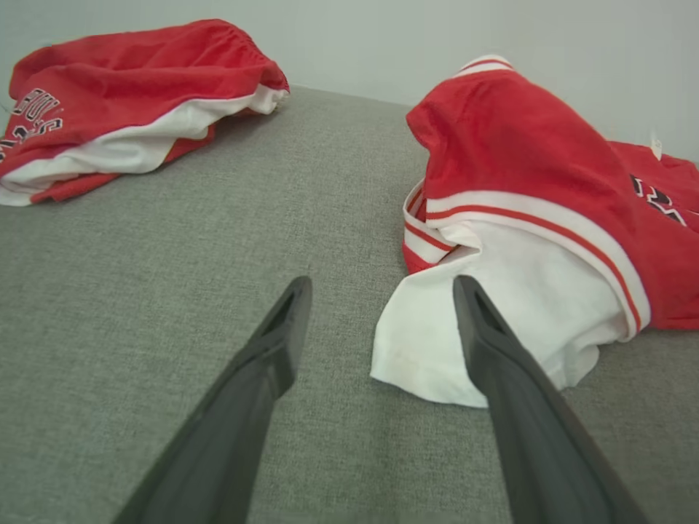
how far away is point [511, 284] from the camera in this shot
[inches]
Looks like 6.1 inches.
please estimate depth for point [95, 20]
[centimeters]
54.5 centimeters.
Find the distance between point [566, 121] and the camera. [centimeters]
It's roughly 15.4 centimeters from the lens.
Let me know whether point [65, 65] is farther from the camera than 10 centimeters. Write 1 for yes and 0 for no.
1
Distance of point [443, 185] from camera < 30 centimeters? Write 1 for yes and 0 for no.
1
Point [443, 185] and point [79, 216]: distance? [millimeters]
It comes to 200 millimeters.
